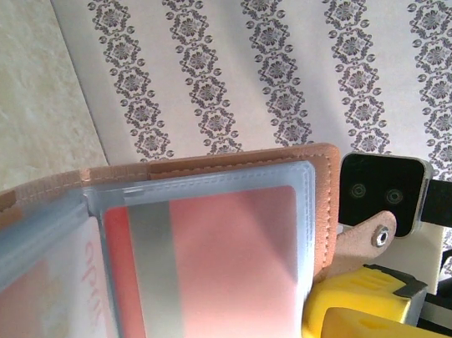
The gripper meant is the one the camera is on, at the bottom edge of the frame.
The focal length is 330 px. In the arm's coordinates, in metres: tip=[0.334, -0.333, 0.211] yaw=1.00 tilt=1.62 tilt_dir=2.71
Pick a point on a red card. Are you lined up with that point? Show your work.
Red card: pixel (227, 267)
Going straight down, the gripper lands at: (173, 329)
Offset right in the image ≈ -0.010 m (as if seen from straight overhead; perspective puts the point's pixel right of the landing spot)
Offset up in the image ≈ 0.008 m
Image right, in the arm's axes = (cos(yaw), sin(yaw)) = (cos(1.00), sin(1.00)) = (0.540, 0.841)
Image up, in the arm's axes = (-sin(yaw), cos(yaw)) = (-0.841, 0.540)
Move = offset right × image right + offset up × image up = -0.010 × (0.540, 0.841) + 0.008 × (-0.841, 0.540) = (-0.012, -0.004) m
Target = tip + move = (0.334, -0.333) + (-0.012, -0.004) = (0.322, -0.337) m
Distance to move = √((-0.012)² + (-0.004)²) = 0.013 m
Lined up (within 0.02 m)? 0.013 < 0.02, so yes
